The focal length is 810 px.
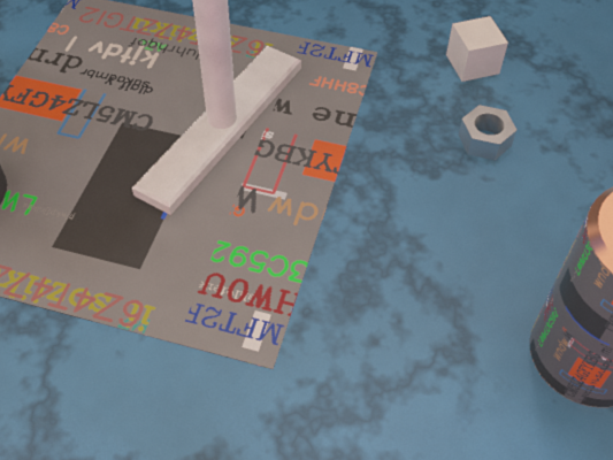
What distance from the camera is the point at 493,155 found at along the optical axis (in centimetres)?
55.0

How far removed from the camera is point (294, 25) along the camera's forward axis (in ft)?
2.073

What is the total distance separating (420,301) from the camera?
1.601 feet

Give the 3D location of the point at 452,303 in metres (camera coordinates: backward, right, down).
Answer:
(-0.488, 0.087, 0.044)

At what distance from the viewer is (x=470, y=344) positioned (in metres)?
0.472

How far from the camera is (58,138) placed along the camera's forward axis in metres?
0.559

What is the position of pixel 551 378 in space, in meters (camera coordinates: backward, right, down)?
(-0.448, 0.134, 0.081)

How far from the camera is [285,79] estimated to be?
1.918 ft

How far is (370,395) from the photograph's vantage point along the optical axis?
0.453m

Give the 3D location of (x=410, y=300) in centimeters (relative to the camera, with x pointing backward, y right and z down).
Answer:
(-48.8, 6.2, 4.2)

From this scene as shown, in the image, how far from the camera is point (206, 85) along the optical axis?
52.1 cm

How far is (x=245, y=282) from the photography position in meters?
0.493

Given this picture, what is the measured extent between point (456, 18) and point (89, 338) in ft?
1.231
